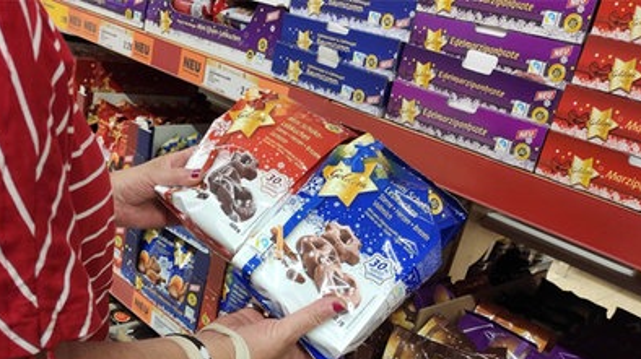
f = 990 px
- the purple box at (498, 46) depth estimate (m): 0.968
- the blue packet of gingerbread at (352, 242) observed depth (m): 1.038
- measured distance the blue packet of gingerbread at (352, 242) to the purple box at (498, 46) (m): 0.244
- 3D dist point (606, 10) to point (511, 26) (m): 0.094
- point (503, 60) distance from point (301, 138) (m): 0.237
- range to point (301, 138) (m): 1.097
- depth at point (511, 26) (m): 0.956
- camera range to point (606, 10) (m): 0.890
